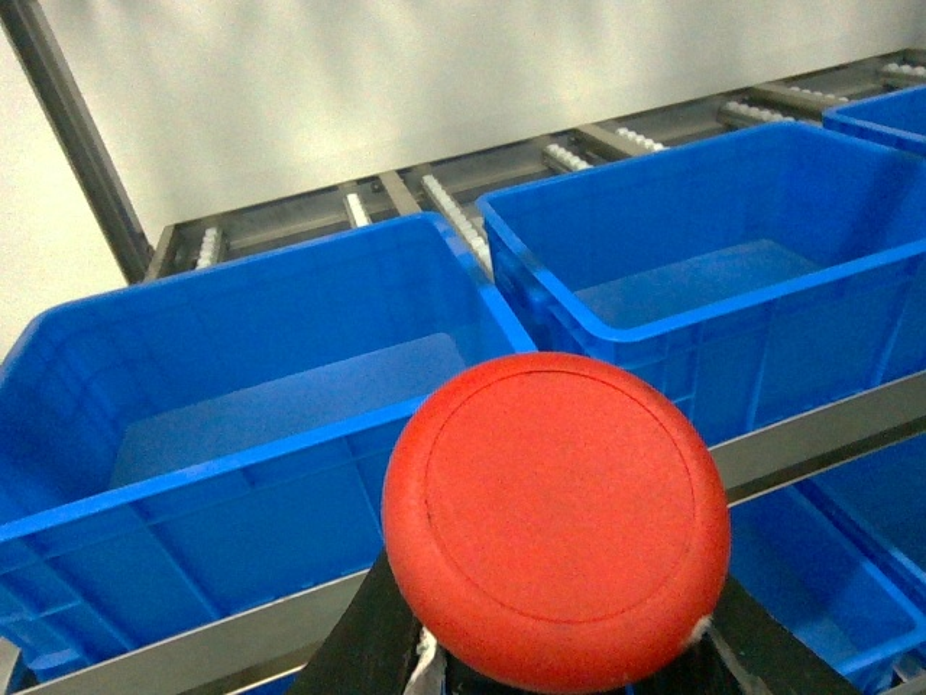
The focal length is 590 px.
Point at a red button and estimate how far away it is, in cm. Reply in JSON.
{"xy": [557, 529], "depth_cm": 6.1}
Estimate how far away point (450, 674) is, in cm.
7.2
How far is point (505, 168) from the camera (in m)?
1.279
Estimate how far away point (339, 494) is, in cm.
39.8
